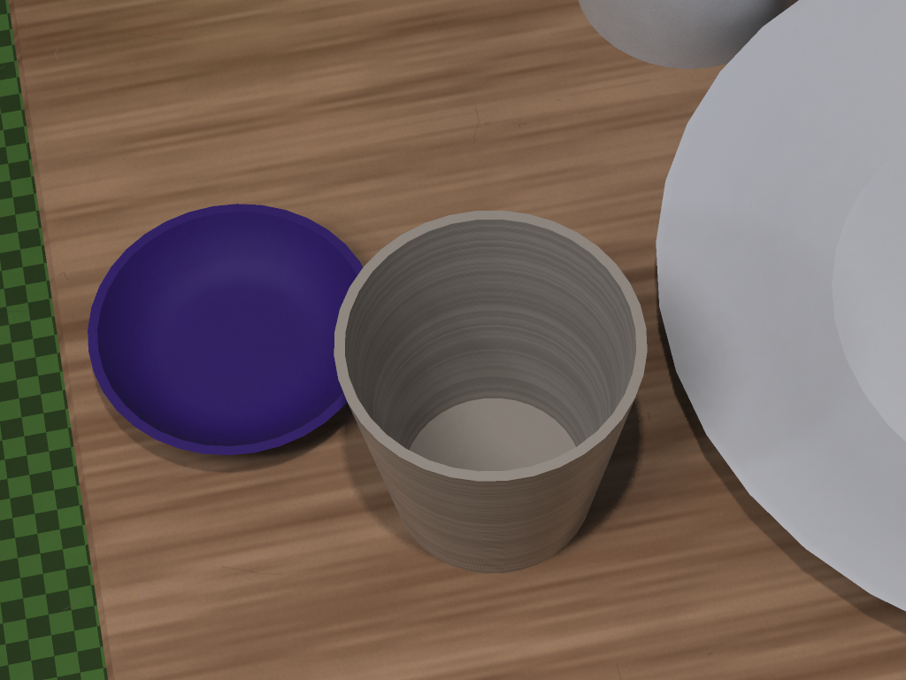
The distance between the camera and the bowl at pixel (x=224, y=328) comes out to 823 mm.
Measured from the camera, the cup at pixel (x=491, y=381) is 801 mm away.
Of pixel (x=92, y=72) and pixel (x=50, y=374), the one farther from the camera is pixel (x=50, y=374).
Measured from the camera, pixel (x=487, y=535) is 747 mm away.
